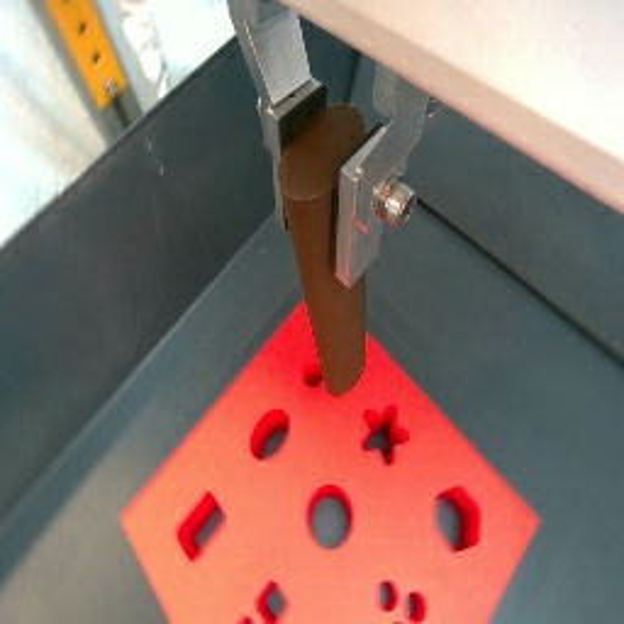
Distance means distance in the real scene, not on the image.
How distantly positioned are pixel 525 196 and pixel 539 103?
37.6 cm

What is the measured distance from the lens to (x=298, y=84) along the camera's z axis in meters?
0.13

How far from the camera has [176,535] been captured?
294 mm

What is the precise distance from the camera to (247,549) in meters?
0.29

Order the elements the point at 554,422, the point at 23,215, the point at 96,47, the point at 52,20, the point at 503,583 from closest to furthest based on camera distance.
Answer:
the point at 503,583 → the point at 52,20 → the point at 96,47 → the point at 554,422 → the point at 23,215

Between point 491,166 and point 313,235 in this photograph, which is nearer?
point 313,235

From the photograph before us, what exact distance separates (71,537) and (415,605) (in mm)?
301

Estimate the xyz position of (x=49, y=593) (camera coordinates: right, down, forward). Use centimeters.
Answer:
(-22.2, 18.4, 32.7)

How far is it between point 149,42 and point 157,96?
38 mm

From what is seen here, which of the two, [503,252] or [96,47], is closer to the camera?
[96,47]

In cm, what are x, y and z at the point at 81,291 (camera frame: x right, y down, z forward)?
(-19.8, -1.4, 33.4)

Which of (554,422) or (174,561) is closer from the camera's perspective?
(174,561)

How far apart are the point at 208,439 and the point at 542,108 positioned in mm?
302

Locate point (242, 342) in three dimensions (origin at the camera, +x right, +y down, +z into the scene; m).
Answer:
(-0.066, 0.024, 0.402)

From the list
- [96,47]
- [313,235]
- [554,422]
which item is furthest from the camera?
[554,422]

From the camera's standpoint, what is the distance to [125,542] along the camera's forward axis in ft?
1.11

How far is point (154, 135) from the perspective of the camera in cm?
33.5

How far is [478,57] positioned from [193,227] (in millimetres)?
359

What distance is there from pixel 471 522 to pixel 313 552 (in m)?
0.13

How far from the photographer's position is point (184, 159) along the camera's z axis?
1.186ft

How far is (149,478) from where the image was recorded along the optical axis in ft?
1.17

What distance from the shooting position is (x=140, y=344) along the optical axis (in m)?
0.39

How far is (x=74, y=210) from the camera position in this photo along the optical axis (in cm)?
30.9
